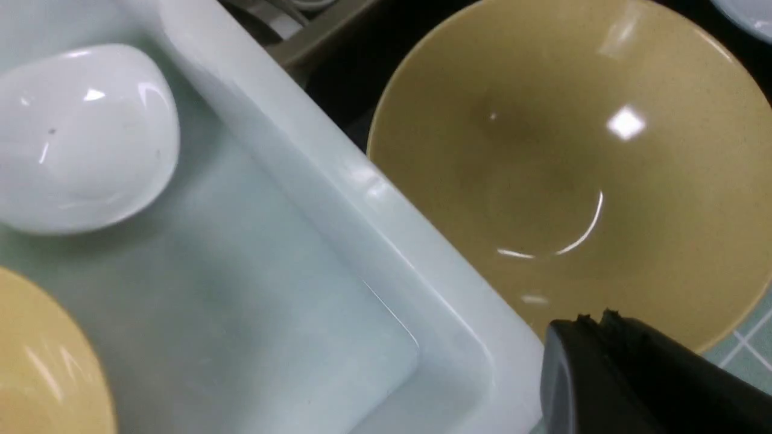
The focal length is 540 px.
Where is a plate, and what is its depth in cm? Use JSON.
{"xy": [78, 139], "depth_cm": 37.7}
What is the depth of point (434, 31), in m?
0.320
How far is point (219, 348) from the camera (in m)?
0.356
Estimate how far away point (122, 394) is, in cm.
34.9
